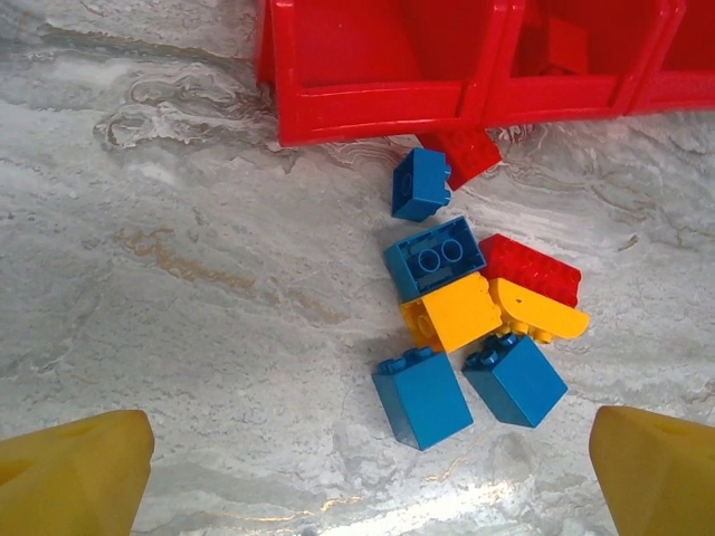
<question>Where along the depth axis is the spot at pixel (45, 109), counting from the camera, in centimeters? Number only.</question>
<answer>21.8</answer>
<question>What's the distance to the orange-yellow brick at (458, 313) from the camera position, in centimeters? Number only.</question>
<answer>22.8</answer>
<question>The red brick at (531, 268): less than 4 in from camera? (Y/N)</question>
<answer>N</answer>
